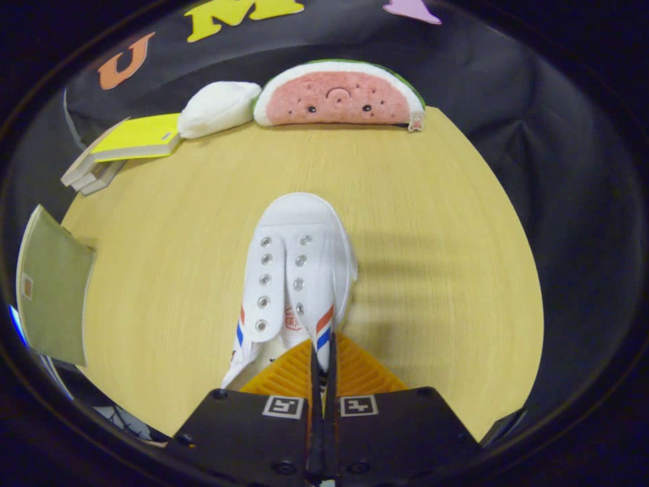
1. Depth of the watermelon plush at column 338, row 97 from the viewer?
27.2 cm
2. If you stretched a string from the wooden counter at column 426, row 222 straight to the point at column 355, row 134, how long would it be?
21.0 cm
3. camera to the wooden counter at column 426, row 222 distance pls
22.5 cm
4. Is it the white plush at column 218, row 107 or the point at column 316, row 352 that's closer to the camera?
The point at column 316, row 352
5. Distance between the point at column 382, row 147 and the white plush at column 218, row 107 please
31.6 cm
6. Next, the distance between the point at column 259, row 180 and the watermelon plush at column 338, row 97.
20.4 cm
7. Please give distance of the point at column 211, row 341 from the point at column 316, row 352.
12.9 cm
